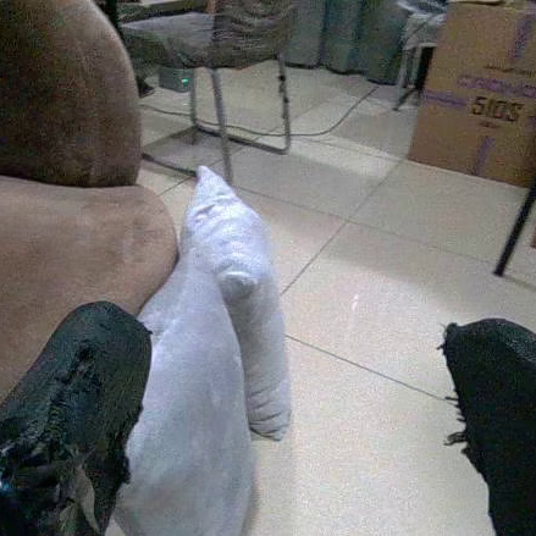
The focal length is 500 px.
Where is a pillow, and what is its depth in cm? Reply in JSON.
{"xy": [221, 228], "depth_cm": 65.3}
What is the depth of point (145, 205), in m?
0.717
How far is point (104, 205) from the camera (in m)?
0.683
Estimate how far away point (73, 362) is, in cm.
7.2
